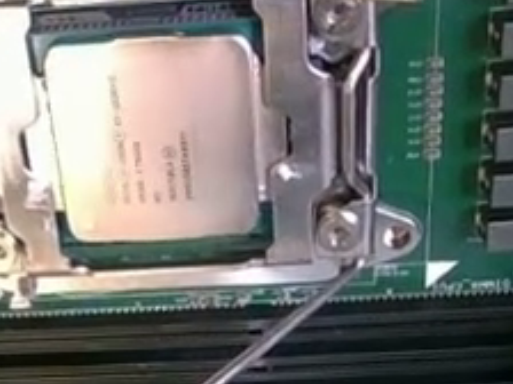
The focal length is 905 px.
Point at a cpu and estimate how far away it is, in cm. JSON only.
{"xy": [156, 140], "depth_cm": 17.2}
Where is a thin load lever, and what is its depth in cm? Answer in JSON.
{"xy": [255, 352], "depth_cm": 19.3}
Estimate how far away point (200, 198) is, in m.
0.177
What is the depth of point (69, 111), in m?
0.171
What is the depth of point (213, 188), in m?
0.176
